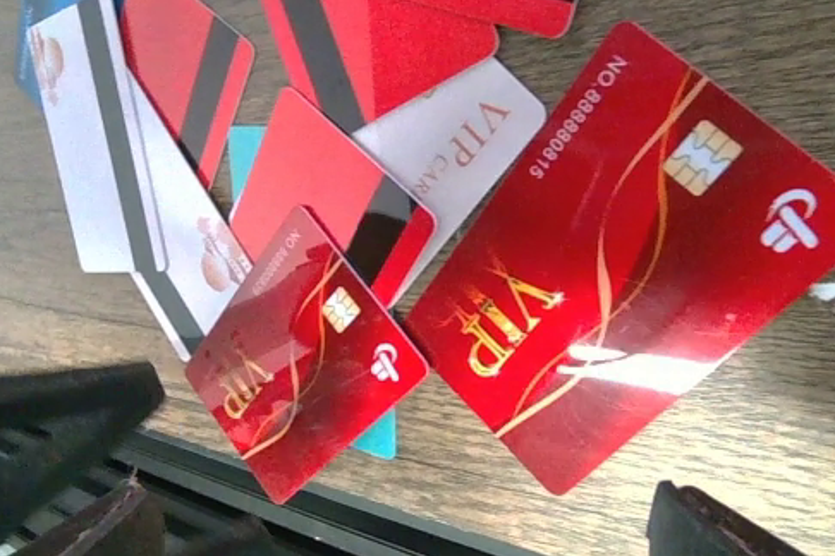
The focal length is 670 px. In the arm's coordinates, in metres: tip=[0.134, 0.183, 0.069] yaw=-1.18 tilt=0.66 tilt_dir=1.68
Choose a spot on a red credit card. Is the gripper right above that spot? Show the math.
Red credit card: pixel (660, 223)
Going straight down, the gripper lands at: (573, 391)
Gap right in the image ≈ 0.014 m
Gap up in the image ≈ 0.036 m
Image right, in the arm's axes = (cos(yaw), sin(yaw)) = (cos(-1.18), sin(-1.18)) = (0.381, -0.925)
Image up, in the arm's axes = (-sin(yaw), cos(yaw)) = (0.925, 0.381)
Move = gap right · image right + gap up · image up = 0.014 · (0.381, -0.925) + 0.036 · (0.925, 0.381) = (0.039, 0.001) m
Goal = tip + move = (0.134, 0.183) + (0.039, 0.001) = (0.173, 0.184) m
Distance to move = √(0.039² + 0.001²) = 0.039 m
Lined up (within 0.02 m)? 0.039 ≥ 0.02, so no
